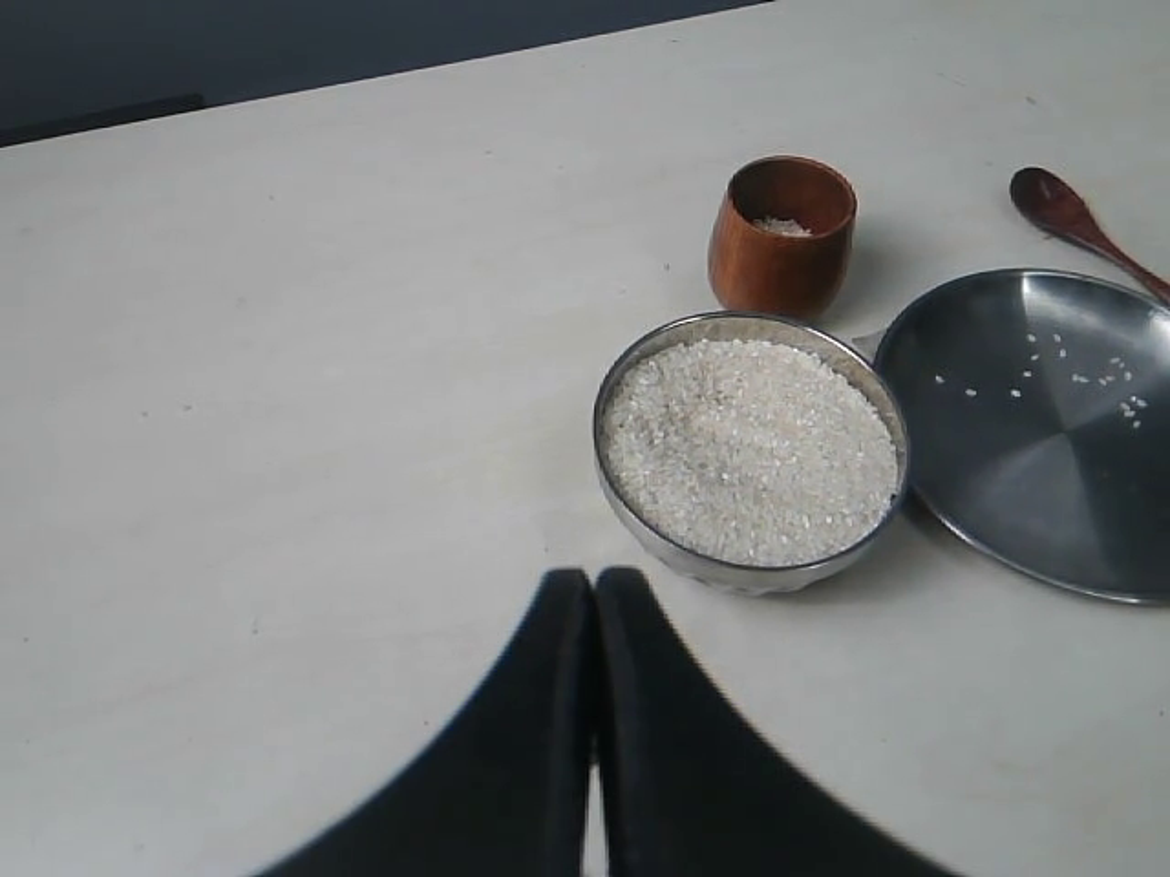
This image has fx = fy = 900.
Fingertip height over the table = 27 centimeters
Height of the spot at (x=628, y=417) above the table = 5 centimeters
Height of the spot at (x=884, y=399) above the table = 6 centimeters
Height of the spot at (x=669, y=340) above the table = 6 centimeters
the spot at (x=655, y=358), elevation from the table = 5 centimeters
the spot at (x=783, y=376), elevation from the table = 5 centimeters
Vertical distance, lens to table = 39 centimeters
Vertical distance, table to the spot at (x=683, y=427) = 5 centimeters
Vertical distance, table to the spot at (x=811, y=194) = 6 centimeters
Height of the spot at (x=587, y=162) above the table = 0 centimeters
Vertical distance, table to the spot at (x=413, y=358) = 0 centimeters
